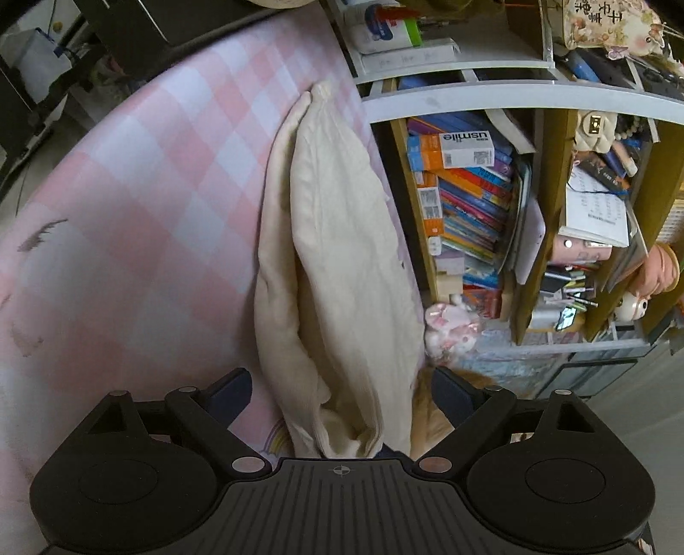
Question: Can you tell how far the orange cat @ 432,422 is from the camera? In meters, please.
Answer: It's 0.667 meters away.

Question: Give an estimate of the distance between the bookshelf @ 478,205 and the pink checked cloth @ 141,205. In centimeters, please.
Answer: Looks like 67.3 centimeters.

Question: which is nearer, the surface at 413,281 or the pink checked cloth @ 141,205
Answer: The pink checked cloth @ 141,205 is closer to the camera.

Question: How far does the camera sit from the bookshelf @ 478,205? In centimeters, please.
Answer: 64.0 centimeters or so.

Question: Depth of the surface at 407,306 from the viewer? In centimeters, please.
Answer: It's 56.0 centimeters away.

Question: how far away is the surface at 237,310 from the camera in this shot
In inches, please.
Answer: The surface at 237,310 sits about 6.6 inches away.

